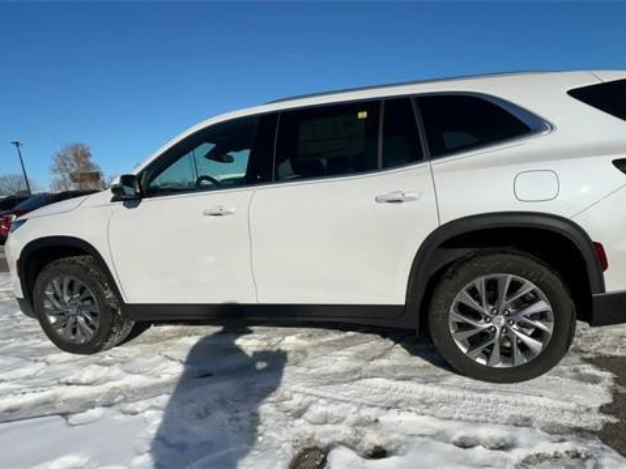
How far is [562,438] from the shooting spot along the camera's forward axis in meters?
2.22

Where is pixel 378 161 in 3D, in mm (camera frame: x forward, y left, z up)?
(2941, -431, 479)

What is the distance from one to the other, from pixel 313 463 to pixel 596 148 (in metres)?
2.30

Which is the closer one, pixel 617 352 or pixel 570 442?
pixel 570 442

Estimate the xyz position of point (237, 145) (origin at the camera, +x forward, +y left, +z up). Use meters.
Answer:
(3.47, 0.57, 0.67)

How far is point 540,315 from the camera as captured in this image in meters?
2.68

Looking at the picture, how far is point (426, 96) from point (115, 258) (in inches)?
102

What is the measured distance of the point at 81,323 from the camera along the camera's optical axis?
3.87 meters

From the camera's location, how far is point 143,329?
4451 mm

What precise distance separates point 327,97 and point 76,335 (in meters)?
2.83

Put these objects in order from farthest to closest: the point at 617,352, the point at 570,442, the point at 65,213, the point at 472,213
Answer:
the point at 65,213
the point at 617,352
the point at 472,213
the point at 570,442

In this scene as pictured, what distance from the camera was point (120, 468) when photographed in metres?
2.30

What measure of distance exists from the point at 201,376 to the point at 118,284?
1.05 m

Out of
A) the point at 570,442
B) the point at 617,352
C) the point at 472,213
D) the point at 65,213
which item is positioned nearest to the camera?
the point at 570,442

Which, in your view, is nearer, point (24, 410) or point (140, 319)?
point (24, 410)

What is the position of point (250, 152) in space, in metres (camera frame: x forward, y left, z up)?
(3.39, 0.46, 0.61)

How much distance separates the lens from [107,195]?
3.71 meters

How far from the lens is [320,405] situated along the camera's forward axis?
2.71 m

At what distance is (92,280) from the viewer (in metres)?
3.74

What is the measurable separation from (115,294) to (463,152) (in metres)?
2.86

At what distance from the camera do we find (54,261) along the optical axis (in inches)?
154

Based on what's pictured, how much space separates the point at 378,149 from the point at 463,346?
139 cm

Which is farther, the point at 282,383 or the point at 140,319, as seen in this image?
the point at 140,319
